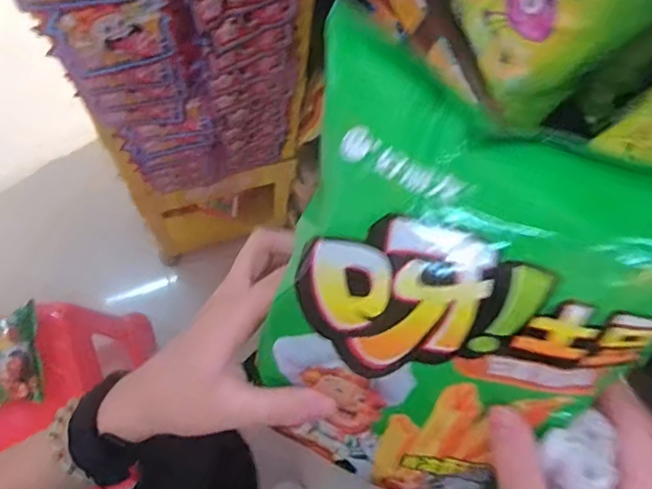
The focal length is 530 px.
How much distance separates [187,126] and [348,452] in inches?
24.29

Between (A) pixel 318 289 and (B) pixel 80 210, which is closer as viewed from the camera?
(A) pixel 318 289

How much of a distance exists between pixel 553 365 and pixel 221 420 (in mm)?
149

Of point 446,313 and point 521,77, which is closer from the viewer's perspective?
point 446,313

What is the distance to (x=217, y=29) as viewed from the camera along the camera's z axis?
2.015 ft

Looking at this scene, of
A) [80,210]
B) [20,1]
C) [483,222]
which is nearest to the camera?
[483,222]

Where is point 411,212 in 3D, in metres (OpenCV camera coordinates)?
(0.029, -0.011, 0.183)

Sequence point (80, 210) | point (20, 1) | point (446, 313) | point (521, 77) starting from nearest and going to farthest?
point (446, 313)
point (521, 77)
point (20, 1)
point (80, 210)

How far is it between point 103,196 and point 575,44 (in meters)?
1.303

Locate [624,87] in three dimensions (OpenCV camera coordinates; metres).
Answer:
(0.252, -0.134, 0.476)

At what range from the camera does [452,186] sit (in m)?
0.177

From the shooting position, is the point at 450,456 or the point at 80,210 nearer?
the point at 450,456

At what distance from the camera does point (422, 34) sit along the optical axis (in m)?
0.552

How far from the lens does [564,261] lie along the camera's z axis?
18.1cm

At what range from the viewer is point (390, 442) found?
0.820ft

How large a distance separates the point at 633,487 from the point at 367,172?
0.164 m

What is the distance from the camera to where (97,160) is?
1385 millimetres

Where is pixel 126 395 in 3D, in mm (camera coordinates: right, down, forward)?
(-109, 83, 282)

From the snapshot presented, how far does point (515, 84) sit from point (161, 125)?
497 mm

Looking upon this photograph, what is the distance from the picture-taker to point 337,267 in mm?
201

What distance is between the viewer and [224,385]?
253mm

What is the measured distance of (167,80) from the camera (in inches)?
26.17

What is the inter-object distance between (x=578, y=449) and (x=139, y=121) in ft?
2.312
